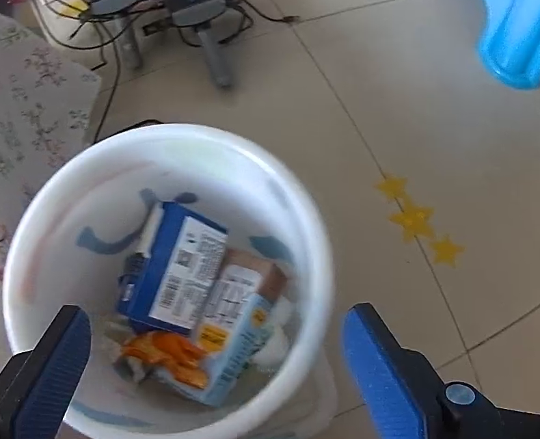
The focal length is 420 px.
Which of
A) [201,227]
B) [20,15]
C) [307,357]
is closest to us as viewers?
[307,357]

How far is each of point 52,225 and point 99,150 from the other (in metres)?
0.059

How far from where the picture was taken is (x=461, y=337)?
498 mm

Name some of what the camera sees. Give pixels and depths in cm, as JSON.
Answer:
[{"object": "white bucket", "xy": [52, 213], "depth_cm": 24.2}, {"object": "blue box", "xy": [175, 268], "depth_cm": 30.9}]

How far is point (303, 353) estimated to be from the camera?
0.198 m

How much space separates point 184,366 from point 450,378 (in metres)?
0.359

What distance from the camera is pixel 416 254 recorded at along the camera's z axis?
1.776 feet

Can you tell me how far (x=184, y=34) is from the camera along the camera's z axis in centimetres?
70.7

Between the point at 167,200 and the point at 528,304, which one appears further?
the point at 528,304

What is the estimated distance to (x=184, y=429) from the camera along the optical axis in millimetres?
194

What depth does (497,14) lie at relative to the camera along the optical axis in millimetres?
587

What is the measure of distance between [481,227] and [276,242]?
15.00 inches

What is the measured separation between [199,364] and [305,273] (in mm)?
127

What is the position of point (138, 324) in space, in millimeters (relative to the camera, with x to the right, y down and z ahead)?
(-104, 86, 321)

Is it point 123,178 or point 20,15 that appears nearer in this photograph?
point 123,178

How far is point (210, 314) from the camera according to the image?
0.317 metres

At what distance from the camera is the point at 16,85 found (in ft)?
1.233

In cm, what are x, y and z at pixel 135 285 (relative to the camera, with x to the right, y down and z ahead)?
(-9.8, 4.9, 29.5)
